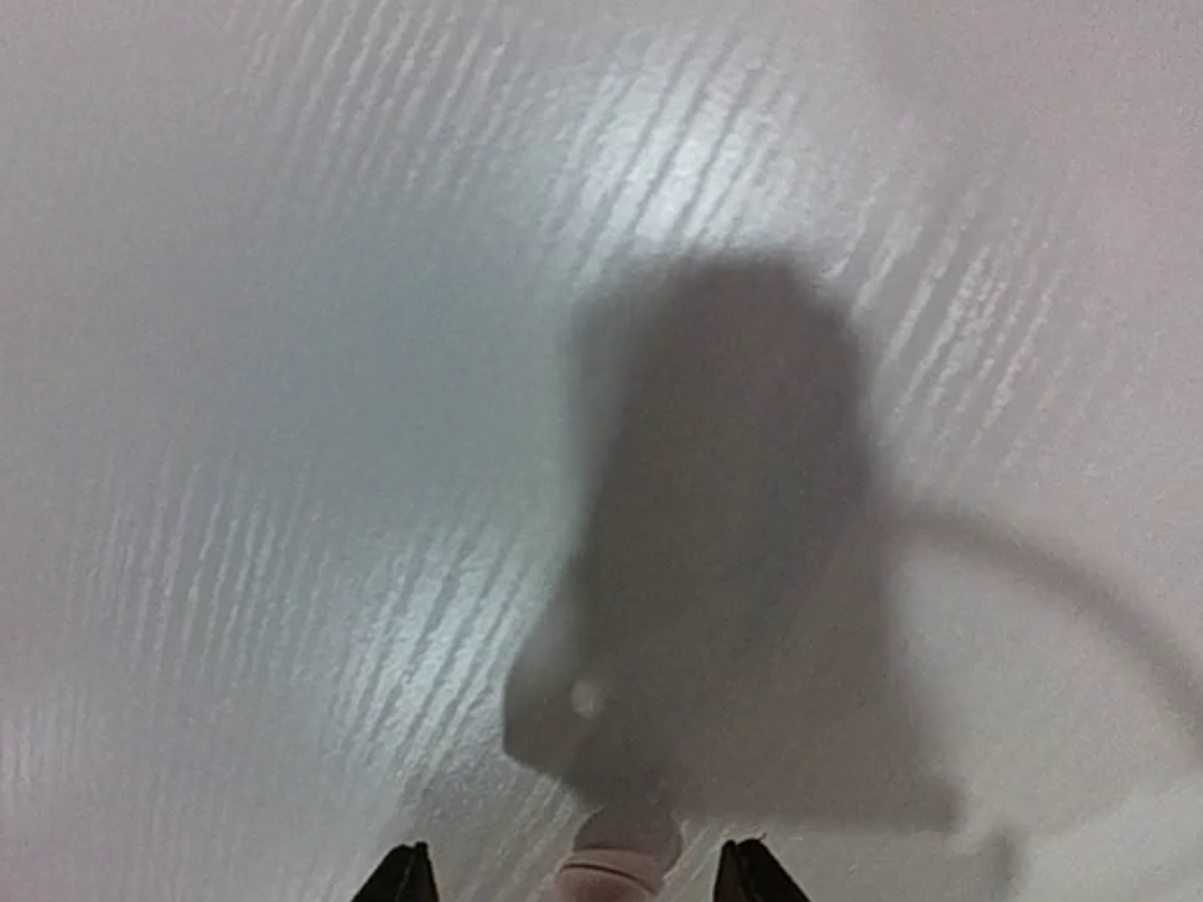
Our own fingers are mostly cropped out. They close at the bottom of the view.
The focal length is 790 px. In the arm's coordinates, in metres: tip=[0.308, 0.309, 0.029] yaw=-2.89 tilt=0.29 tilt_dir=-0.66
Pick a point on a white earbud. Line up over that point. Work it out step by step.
White earbud: at (618, 889)
Spot straight below the gripper: (597, 794)
Offset right in the image: about 0.004 m
Offset up in the image: about -0.009 m
Image right, in the arm's axes = (cos(yaw), sin(yaw)) = (cos(-2.89), sin(-2.89)) = (-0.969, -0.249)
Image up, in the arm's axes = (-sin(yaw), cos(yaw)) = (0.249, -0.969)
Move = offset right * image right + offset up * image up = 0.004 * (-0.969, -0.249) + (-0.009) * (0.249, -0.969) = (-0.006, 0.008) m
Goal = tip + move = (0.308, 0.309) + (-0.006, 0.008) = (0.302, 0.317) m
Length of the move = sqrt((-0.006)^2 + 0.008^2) = 0.010 m
Lined up before moving (within 0.02 m)? 0.010 < 0.02, so yes
